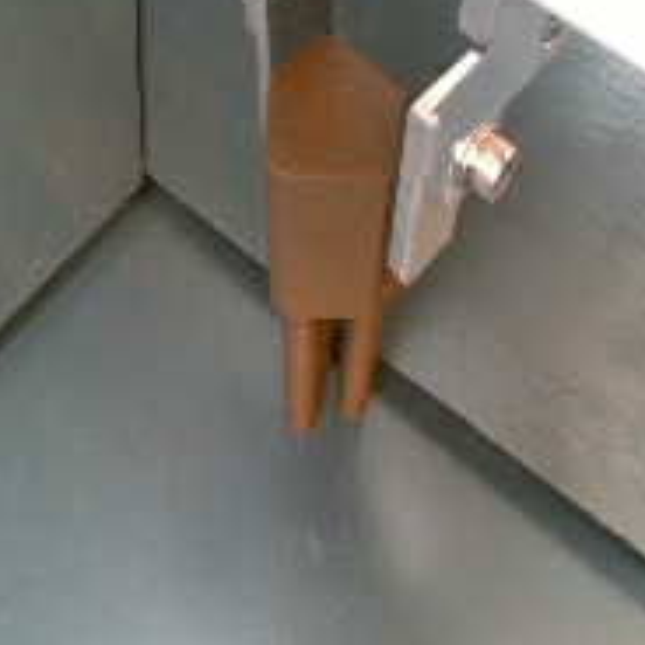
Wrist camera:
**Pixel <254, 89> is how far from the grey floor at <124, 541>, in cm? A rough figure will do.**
Roughly 14 centimeters in a straight line.

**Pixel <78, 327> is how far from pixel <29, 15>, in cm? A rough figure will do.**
Roughly 10 centimeters in a straight line.

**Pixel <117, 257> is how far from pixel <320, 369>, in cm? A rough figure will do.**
Roughly 10 centimeters in a straight line.

